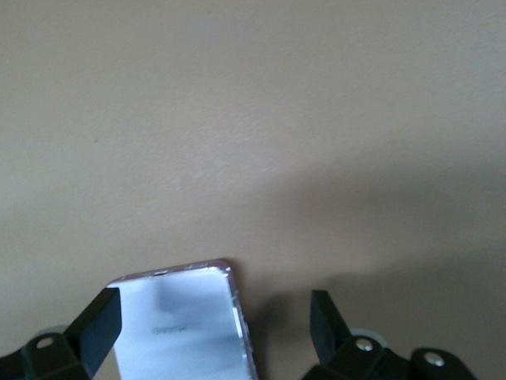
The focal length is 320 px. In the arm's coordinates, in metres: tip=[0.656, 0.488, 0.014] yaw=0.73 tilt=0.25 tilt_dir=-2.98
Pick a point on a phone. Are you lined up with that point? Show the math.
Phone: at (183, 327)
Going straight down, the gripper lands at: (219, 298)
Offset right in the picture ≈ -0.019 m
Offset up in the picture ≈ -0.015 m
Picture right, in the arm's axes = (cos(yaw), sin(yaw)) = (cos(0.73), sin(0.73)) = (0.745, 0.667)
Picture up, in the arm's axes = (-sin(yaw), cos(yaw)) = (-0.667, 0.745)
Move = offset right × picture right + offset up × picture up = -0.019 × (0.745, 0.667) + (-0.015) × (-0.667, 0.745) = (-0.004, -0.024) m
Target = tip + move = (0.656, 0.488) + (-0.004, -0.024) = (0.652, 0.464) m
Length of the move = √((-0.004)² + (-0.024)²) = 0.024 m
Lined up (within 0.02 m)? 0.024 ≥ 0.02, so no
